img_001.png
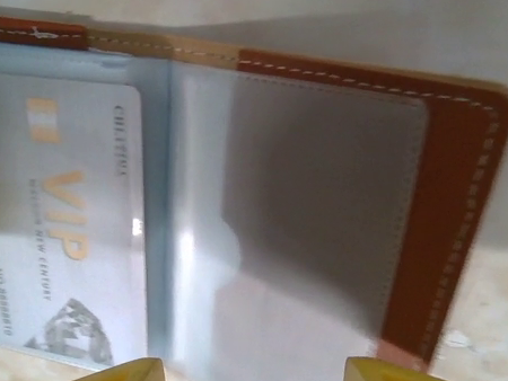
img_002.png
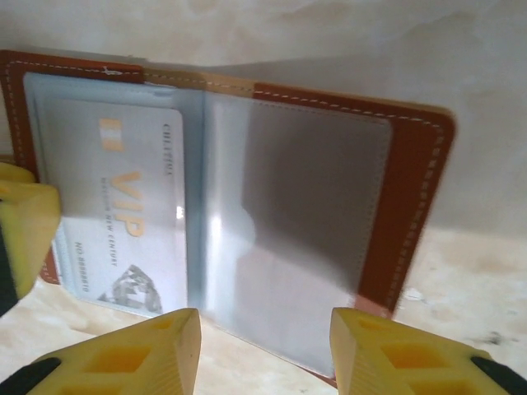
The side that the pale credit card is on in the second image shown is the left.
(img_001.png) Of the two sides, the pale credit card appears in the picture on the left.
